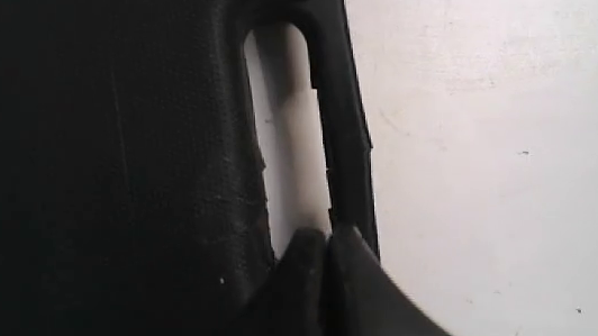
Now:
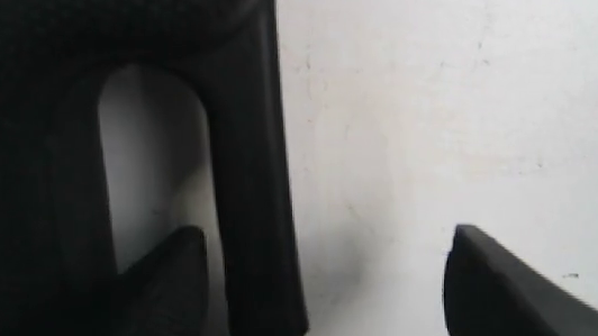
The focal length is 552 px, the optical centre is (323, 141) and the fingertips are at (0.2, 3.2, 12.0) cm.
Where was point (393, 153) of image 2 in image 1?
[404, 79]
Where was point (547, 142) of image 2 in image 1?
[494, 69]
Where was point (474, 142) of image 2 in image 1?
[451, 71]
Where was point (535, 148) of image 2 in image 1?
[487, 73]
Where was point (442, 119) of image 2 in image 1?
[429, 58]
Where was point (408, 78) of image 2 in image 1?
[406, 35]
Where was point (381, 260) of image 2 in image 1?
[403, 147]
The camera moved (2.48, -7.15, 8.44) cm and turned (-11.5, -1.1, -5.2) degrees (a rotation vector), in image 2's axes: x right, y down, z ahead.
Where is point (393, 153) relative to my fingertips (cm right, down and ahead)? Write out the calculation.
Match in image 1: (404, 79)
Lens distortion: small
With the camera's turn undone = (404, 79) rotated by (11.5, 1.1, 5.2) degrees = (429, -29)
Disparity in y = -29 − 153 = -182 px
Pixels from centre = -29 − 141 = -170 px
Depth = (focal length × move down − pixels from centre × move ahead) / disparity = (552 × (-7.15) − (-170) × 8.44) / (-182) = (-3946.8 − (-1434.8)) / (-182) = -2512 / (-182) = 13.8 cm
Right of the camera = (x − centre x) × depth / focal length = (393 − 323) × 13.8 / 552 = 1.8 cm
Down from the camera = (y − centre y) × depth / focal length = (153 − 141) × 13.8 / 552 = 0.3 cm
Offset = (right, down, depth) − fingertips = (1.8, 0.3, 13.8) − (0.2, 3.2, 12.0) = (1.6, -2.9, 1.8) cm
If I closed now, would that point be between the fingertips? no
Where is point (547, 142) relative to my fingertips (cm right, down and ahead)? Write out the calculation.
Match in image 1: (494, 69)
Lens distortion: small
With the camera's turn undone = (494, 69) rotated by (11.5, 1.1, 5.2) degrees = (525, -31)
Disparity in y = -31 − 142 = -173 px
Pixels from centre = -31 − 141 = -172 px
Depth = (focal length × move down − pixels from centre × move ahead) / disparity = (552 × (-7.15) − (-172) × 8.44) / (-173) = (-3946.8 − (-1451.68)) / (-173) = -2495.12 / (-173) = 14.4 cm
Right of the camera = (x − centre x) × depth / focal length = (547 − 323) × 14.4 / 552 = 5.8 cm
Down from the camera = (y − centre y) × depth / focal length = (142 − 141) × 14.4 / 552 = 0.0 cm
Offset = (right, down, depth) − fingertips = (5.8, 0.0, 14.4) − (0.2, 3.2, 12.0) = (5.6, -3.2, 2.4) cm
If I closed now, would that point be between the fingertips? no
